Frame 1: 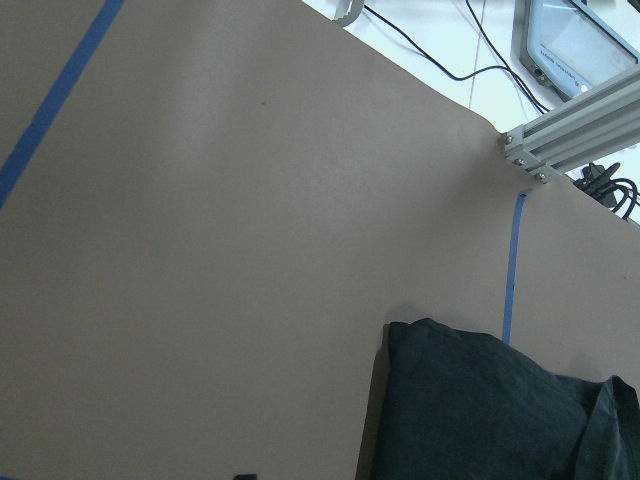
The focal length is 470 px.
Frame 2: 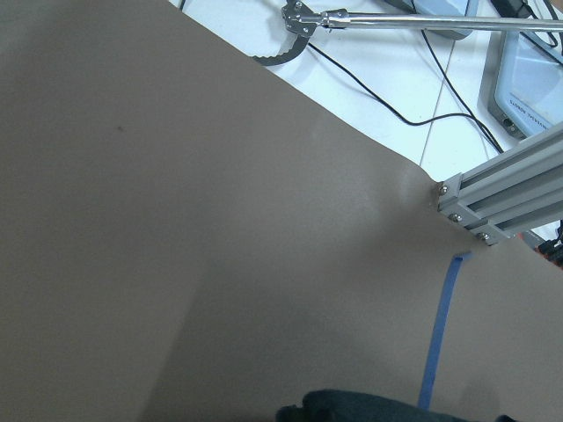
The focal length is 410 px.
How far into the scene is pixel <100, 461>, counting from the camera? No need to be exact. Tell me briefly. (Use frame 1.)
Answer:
Depth: 25 cm.
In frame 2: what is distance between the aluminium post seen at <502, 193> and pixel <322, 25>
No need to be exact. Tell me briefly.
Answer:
~31 cm
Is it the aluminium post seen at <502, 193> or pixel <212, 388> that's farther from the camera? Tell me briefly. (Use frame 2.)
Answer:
It's the aluminium post seen at <502, 193>.
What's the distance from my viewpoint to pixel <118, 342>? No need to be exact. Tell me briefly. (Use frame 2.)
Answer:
It's roughly 23 cm from the lens.
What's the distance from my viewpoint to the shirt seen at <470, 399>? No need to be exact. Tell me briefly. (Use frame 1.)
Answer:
About 36 cm.
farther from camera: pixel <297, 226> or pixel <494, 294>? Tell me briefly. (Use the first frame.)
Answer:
I think pixel <494, 294>.
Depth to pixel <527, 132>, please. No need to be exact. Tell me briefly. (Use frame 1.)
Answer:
That's 46 cm.
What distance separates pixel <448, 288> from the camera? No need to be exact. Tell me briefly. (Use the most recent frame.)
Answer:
Somewhere near 34 cm.
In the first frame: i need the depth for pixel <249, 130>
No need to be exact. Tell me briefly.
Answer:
35 cm, roughly.
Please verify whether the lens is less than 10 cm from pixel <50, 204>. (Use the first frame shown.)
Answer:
No
